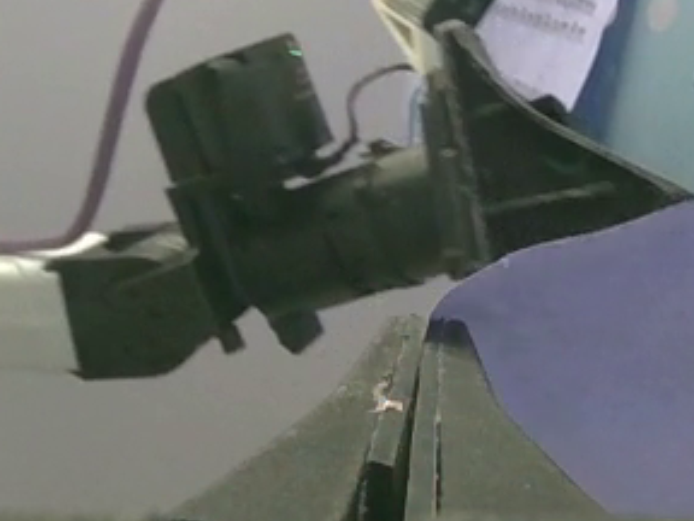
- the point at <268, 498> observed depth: 8 centimetres
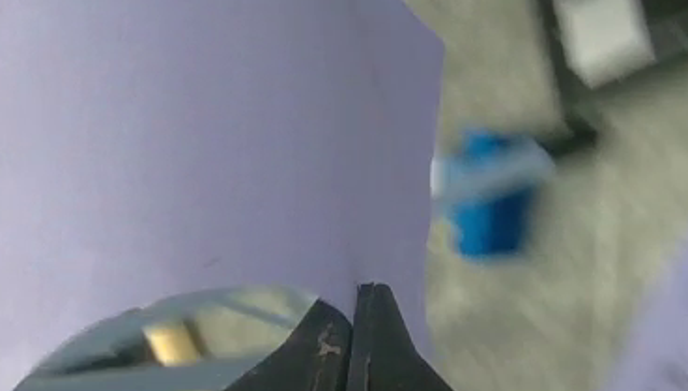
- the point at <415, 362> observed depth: 10 centimetres
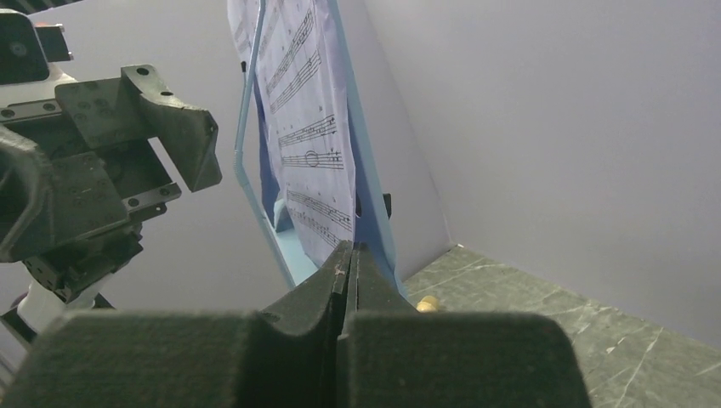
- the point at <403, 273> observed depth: 107 centimetres
